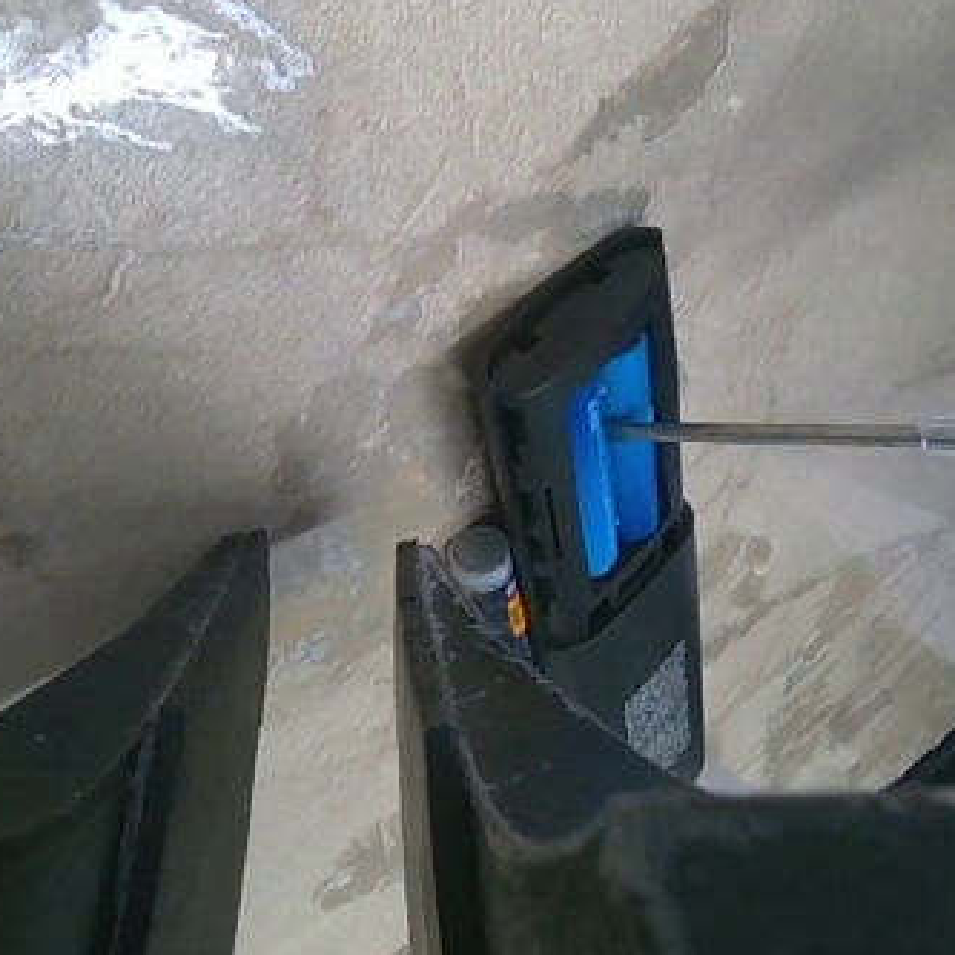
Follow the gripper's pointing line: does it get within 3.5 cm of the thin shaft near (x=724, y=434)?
no
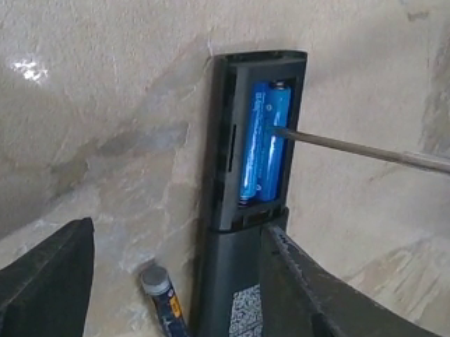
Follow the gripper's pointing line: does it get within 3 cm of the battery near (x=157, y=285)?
no
